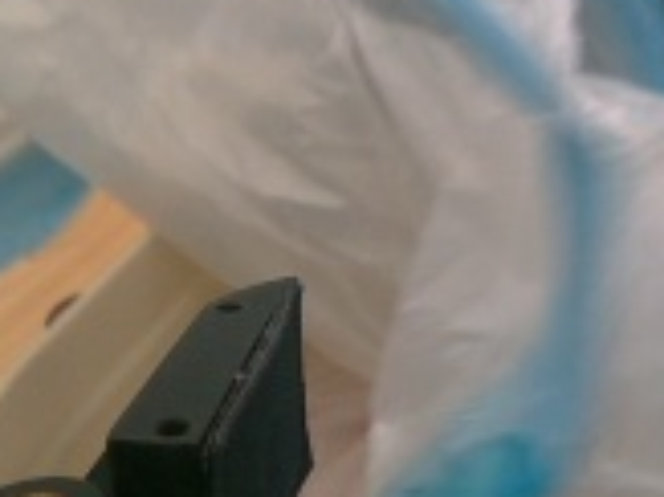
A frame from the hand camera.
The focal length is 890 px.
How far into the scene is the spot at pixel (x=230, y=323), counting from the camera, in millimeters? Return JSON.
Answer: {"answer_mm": 98}
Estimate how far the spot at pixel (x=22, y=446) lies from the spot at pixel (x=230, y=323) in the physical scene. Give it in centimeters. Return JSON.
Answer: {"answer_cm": 36.1}
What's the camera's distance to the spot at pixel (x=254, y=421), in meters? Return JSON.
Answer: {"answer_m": 0.085}
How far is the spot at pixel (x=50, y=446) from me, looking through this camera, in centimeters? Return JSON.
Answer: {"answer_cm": 43.5}
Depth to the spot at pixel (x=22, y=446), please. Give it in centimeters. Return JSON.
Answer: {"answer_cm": 42.4}
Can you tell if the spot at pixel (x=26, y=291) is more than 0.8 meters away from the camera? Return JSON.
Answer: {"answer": false}
